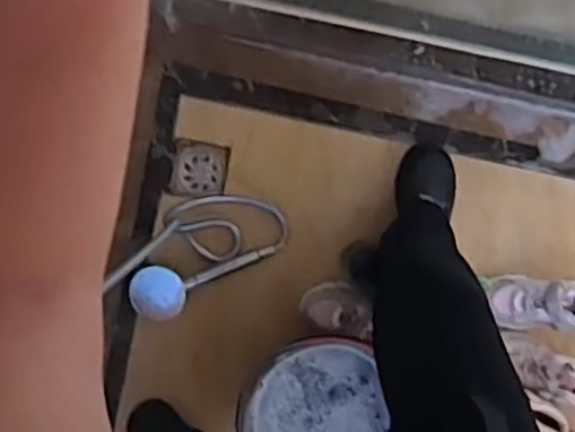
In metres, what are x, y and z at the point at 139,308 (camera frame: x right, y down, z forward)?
(-0.256, 0.159, 1.369)

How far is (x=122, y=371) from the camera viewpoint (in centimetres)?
136.5

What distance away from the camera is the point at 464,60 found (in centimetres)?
129.5

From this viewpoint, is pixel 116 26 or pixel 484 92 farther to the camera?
pixel 484 92

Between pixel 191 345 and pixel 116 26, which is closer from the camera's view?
pixel 116 26

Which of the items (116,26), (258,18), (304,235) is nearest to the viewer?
(116,26)

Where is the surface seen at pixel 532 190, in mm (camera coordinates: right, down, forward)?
(424, -44, 1392)

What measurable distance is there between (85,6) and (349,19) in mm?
980

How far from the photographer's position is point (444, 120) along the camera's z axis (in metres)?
1.42

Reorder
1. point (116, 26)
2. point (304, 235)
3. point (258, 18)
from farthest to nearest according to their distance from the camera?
point (304, 235) → point (258, 18) → point (116, 26)

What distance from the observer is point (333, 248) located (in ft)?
4.56

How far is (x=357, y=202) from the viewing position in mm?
1388

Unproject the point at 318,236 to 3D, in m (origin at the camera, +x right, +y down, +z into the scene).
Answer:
(0.053, 0.036, 1.388)

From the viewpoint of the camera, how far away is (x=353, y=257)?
128.8 centimetres

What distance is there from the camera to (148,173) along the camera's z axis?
1.37m

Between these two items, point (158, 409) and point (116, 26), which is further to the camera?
point (158, 409)

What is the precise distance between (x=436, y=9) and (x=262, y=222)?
483 millimetres

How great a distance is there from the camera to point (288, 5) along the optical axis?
4.120 feet

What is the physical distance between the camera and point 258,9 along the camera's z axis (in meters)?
1.25

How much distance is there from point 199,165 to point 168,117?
9.9 centimetres

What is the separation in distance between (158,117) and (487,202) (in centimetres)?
59.0

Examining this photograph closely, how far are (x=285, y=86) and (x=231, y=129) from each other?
12.1 centimetres

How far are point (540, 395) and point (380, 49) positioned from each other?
62.5cm
